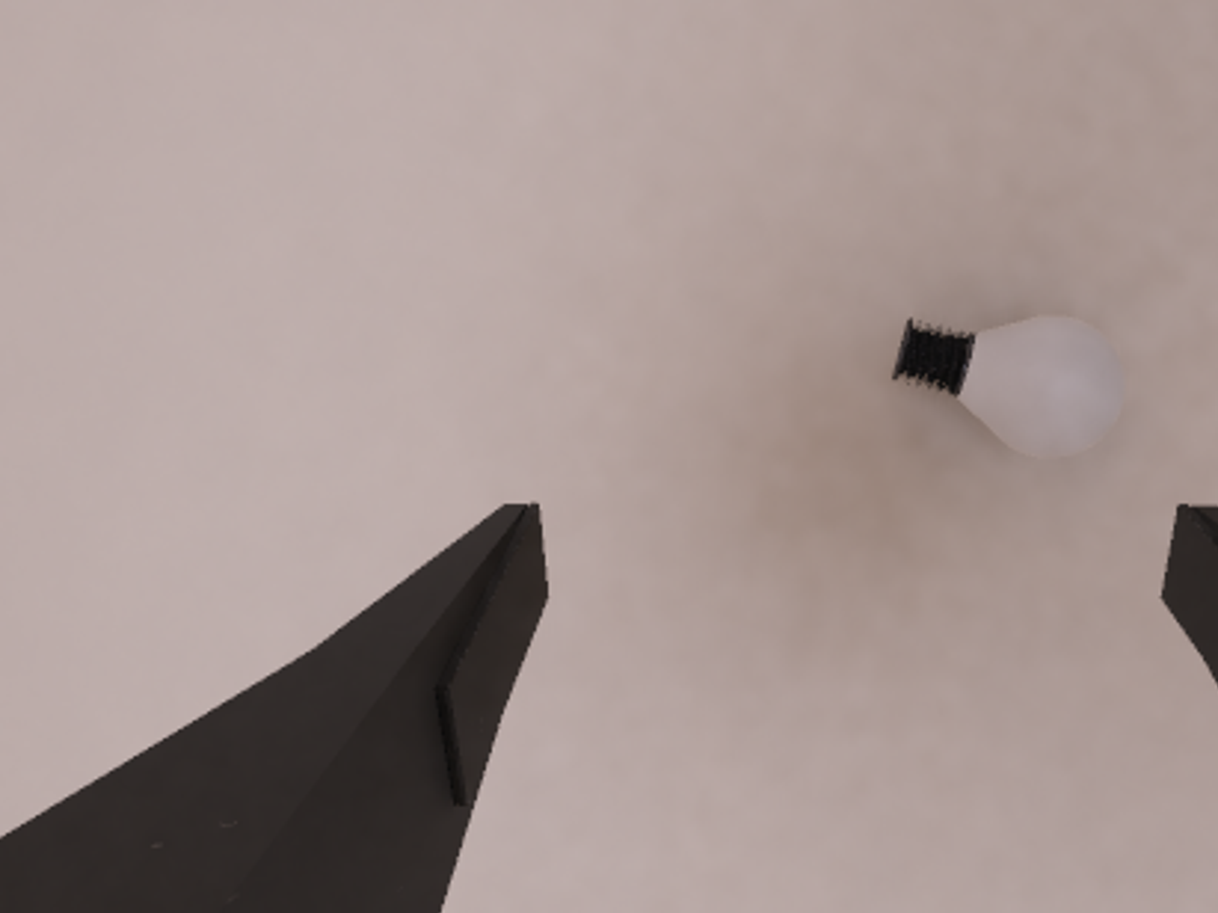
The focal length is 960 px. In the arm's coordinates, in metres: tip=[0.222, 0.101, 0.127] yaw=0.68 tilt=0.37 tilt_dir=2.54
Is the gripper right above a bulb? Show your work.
Bulb: at (1026, 380)
Spot straight below the gripper: (863, 476)
Offset right in the image ~ 0.031 m
Offset up in the image ~ 0.021 m
Image right, in the arm's axes = (cos(yaw), sin(yaw)) = (cos(0.68), sin(0.68)) = (0.778, 0.629)
Image up, in the arm's axes = (-sin(yaw), cos(yaw)) = (-0.629, 0.778)
Move = offset right * image right + offset up * image up = 0.031 * (0.778, 0.629) + 0.021 * (-0.629, 0.778) = (0.011, 0.036) m
New position = tip + move = (0.222, 0.101) + (0.011, 0.036) = (0.233, 0.137) m
Distance to move = sqrt(0.011**2 + 0.036**2) = 0.038 m
Lined up (within 0.02 m)? 0.038 >= 0.02, so no
